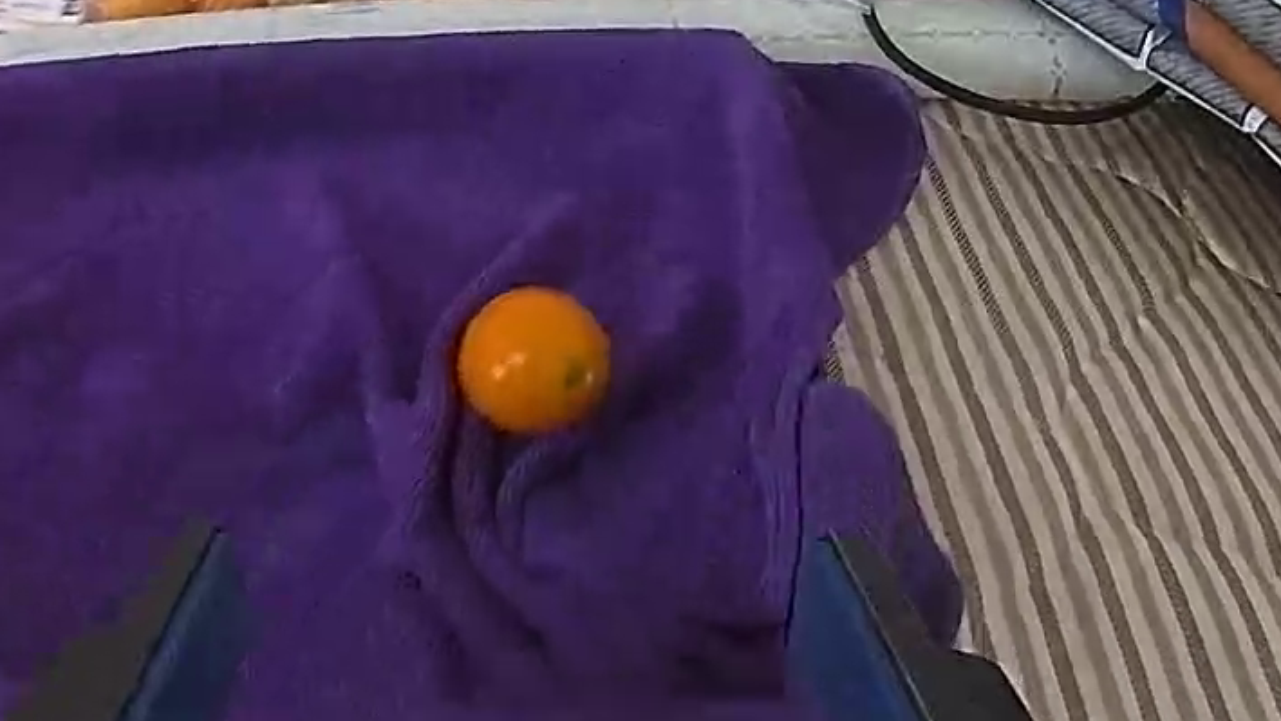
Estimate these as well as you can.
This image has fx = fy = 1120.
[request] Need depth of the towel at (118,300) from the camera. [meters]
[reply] Roughly 0.283 meters from the viewpoint.
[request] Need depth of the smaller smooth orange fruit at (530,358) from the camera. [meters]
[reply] Roughly 0.228 meters from the viewpoint.
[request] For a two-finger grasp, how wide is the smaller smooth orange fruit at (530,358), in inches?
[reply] The smaller smooth orange fruit at (530,358): about 1.3 inches.
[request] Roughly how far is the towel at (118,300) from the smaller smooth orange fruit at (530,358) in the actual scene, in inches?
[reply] 4.8 inches or so.
